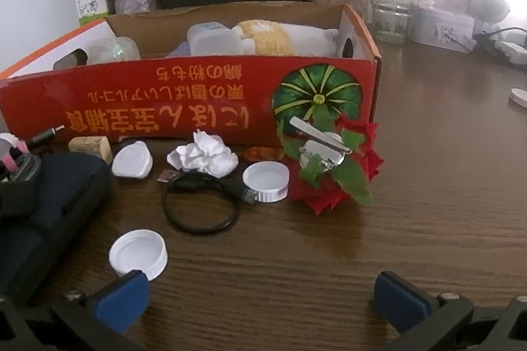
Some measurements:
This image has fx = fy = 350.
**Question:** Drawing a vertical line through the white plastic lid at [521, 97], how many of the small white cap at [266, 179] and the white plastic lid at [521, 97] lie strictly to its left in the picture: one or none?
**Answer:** one

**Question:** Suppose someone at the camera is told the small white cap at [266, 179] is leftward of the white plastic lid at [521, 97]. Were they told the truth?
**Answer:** yes

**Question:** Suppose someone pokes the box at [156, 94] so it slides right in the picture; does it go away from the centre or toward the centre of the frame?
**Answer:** toward the centre

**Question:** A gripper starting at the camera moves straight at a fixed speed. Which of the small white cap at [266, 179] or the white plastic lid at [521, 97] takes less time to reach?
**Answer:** the small white cap

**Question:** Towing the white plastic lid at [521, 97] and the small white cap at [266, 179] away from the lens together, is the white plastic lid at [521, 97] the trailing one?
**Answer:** no

